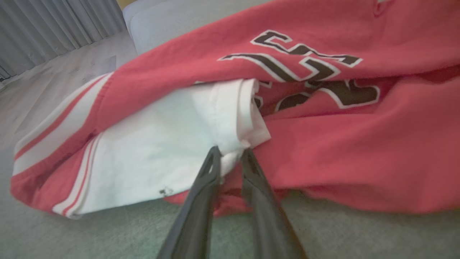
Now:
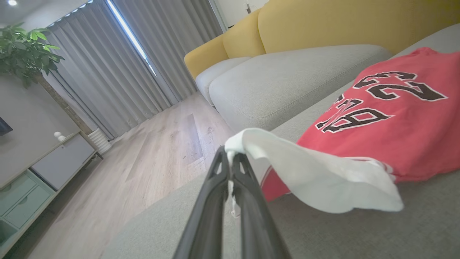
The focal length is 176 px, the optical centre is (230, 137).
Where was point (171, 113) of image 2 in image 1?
[90, 51]
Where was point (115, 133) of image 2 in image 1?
[11, 69]
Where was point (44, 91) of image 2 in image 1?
out of view
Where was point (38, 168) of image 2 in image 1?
out of view
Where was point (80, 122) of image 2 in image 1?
out of view
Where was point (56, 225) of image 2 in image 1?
out of view
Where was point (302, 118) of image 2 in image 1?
hidden
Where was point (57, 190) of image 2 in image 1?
out of view
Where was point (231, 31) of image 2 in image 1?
out of view
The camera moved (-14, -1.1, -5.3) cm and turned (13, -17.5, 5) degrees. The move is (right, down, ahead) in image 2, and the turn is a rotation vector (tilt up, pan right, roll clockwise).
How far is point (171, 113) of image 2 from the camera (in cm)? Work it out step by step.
Match in image 1: (90, 51)
Lens distortion: small
With the camera's turn undone = (90, 51) rotated by (-13, 17.5, -5) degrees = (165, 113)
Parallax in x = 165 - 171 = -6 px, too small to triangulate
Depth ≈ 287.4 cm
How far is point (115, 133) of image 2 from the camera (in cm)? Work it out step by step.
Match in image 1: (11, 69)
Lens distortion: too large to triangulate
Depth ≈ 334.2 cm
